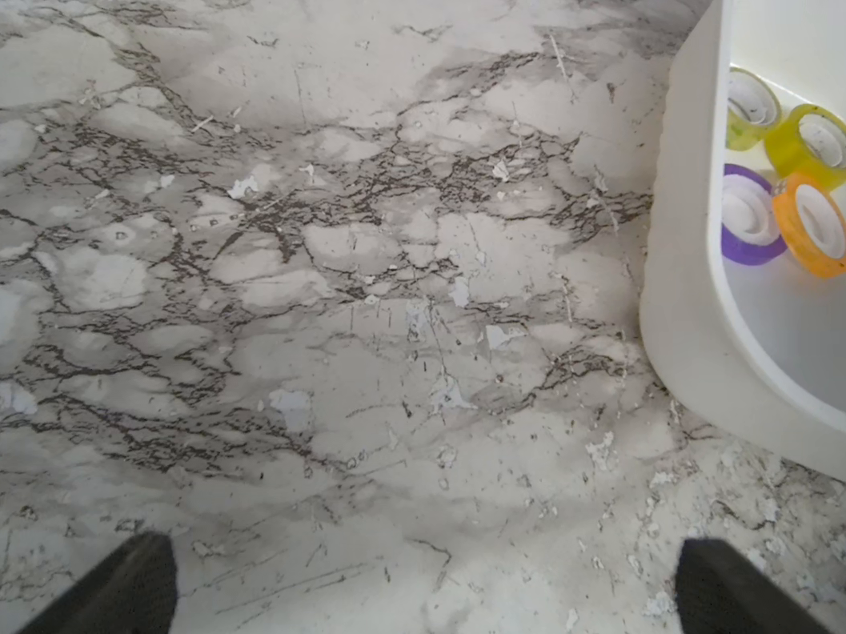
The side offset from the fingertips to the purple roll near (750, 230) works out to 164 millimeters to the right.
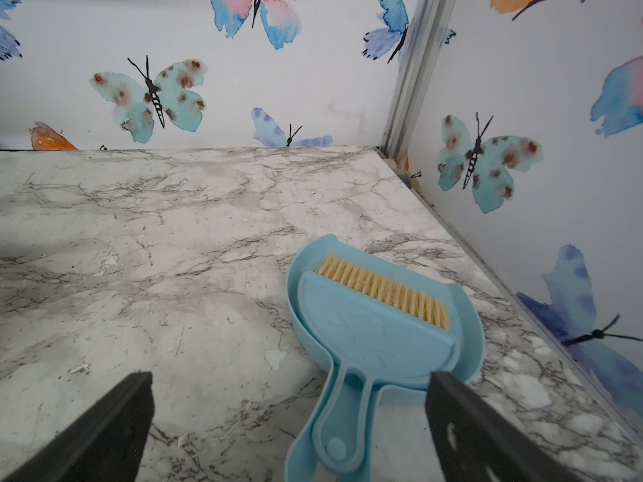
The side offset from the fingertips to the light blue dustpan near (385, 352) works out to 66 millimeters to the right.
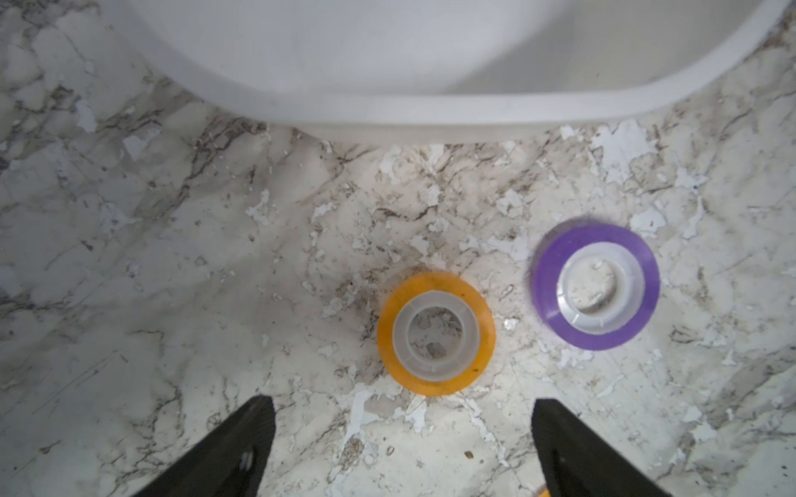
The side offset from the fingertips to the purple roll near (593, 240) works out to 84 millimeters to the right.
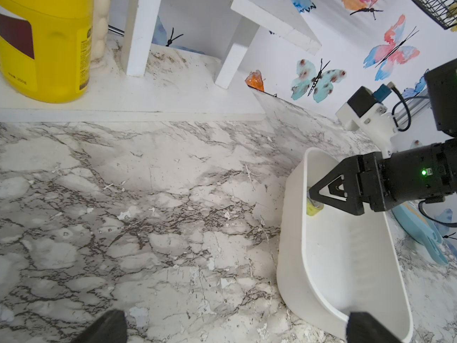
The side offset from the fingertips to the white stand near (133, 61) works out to 132 millimeters to the left.
